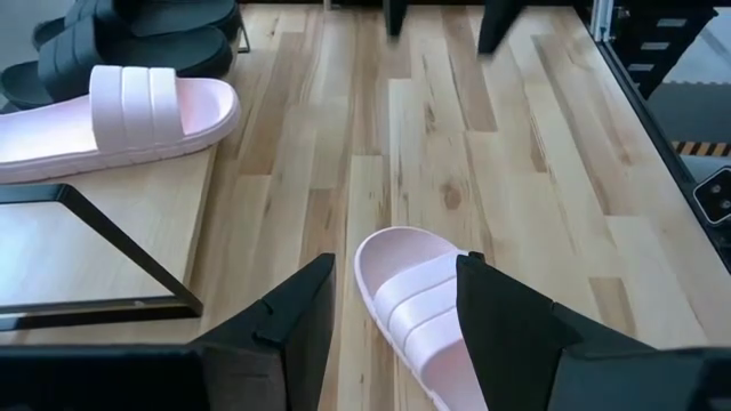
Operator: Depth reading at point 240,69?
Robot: Approx. 52.3 cm.
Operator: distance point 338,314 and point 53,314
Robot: Approx. 22.9 cm.
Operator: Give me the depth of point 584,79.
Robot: Approx. 51.1 cm.
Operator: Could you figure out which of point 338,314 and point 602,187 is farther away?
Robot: Point 602,187.
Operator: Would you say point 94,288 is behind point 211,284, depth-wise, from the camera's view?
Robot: No.
